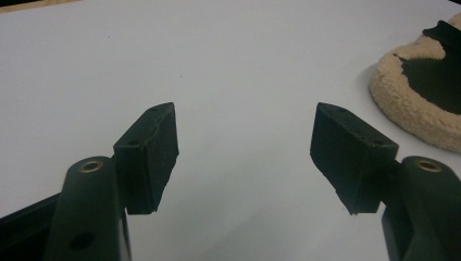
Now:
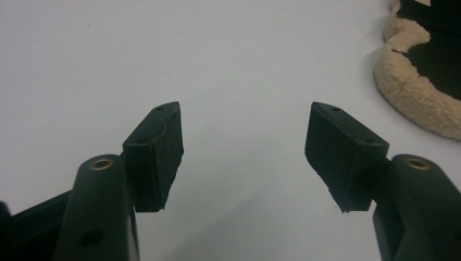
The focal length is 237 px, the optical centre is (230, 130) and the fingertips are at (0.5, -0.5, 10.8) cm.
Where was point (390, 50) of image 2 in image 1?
[390, 54]
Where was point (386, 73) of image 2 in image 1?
[380, 80]
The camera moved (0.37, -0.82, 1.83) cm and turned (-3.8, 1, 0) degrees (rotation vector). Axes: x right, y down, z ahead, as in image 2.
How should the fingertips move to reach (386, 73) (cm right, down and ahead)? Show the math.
In image 1: (380, 80)
Lens distortion: small
Corrected for the turn = (380, 80) rotated by (3.8, -1, 0) degrees = (377, 64)
Disparity in x = 377 - 386 = -9 px, too small to triangulate
Depth by eye ≈ 21.7 cm
Right of the camera = (x - centre x) · depth / focal length = (386 - 230) · 21.7 / 237 = 14.3 cm
Down from the camera = (y - centre y) · depth / focal length = (73 - 130) · 21.7 / 237 = -5.2 cm
Offset = (right, down, depth) - fingertips = (14.3, -5.2, 21.7) - (0.5, -0.5, 10.8) = (13.8, -4.7, 10.9) cm
Is that point where the fingertips would close? no
